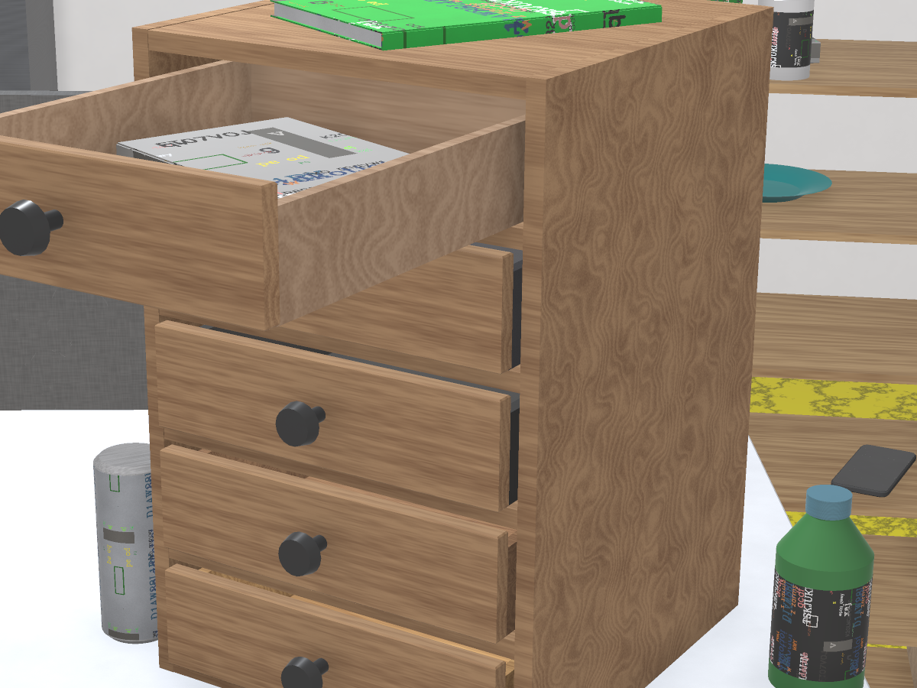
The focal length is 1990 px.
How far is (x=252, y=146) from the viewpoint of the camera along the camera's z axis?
1.17m

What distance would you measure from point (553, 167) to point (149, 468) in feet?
1.35

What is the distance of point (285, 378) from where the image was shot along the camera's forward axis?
1217mm

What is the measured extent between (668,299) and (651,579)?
0.19m

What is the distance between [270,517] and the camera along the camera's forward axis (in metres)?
1.25

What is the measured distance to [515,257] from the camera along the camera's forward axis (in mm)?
1354

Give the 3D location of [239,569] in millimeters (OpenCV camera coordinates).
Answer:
(-143, 148, 1298)

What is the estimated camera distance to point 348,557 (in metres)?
1.23

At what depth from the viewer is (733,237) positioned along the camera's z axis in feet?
4.38

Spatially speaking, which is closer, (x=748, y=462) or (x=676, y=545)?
(x=676, y=545)

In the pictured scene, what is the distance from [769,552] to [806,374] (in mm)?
874

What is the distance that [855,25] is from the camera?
417.8cm

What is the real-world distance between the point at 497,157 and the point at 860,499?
1489mm

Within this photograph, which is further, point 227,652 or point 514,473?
point 227,652

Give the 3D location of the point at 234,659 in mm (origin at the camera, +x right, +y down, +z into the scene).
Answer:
(-147, 207, 1305)

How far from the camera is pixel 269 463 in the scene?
1.26m

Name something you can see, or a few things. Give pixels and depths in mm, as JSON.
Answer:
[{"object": "book", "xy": [458, 18], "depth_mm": 1203}, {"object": "bottle", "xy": [821, 597], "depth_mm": 1302}]
